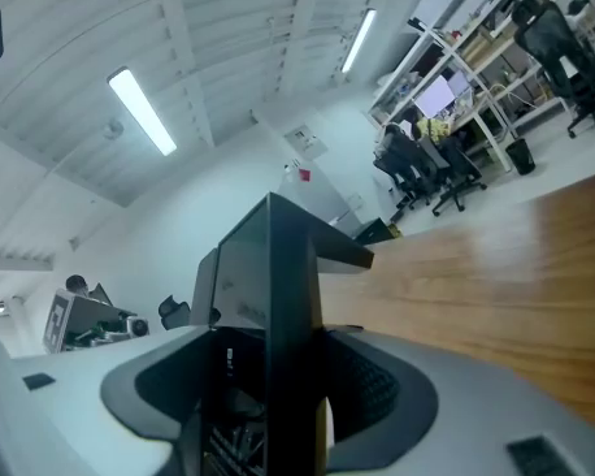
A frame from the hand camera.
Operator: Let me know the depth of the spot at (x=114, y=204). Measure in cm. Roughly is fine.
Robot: Approximately 197 cm.
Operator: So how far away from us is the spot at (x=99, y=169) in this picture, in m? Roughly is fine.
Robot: Approximately 1.52 m.
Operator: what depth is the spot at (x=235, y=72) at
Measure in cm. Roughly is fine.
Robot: Approximately 186 cm.
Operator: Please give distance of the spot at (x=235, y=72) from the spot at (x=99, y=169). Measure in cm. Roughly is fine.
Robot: Approximately 206 cm.
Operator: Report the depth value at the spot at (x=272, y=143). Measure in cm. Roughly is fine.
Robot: Approximately 287 cm.
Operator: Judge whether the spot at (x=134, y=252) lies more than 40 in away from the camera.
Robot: Yes.
